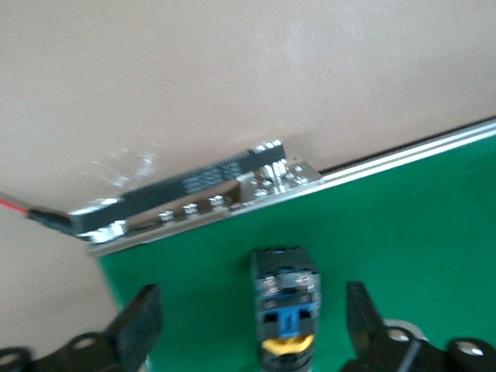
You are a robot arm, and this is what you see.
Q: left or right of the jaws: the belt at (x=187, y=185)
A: left
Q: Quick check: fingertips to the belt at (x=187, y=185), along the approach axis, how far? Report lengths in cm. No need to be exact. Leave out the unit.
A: 3
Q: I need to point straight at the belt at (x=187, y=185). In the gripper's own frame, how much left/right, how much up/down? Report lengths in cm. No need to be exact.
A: 4 to the left / 5 up
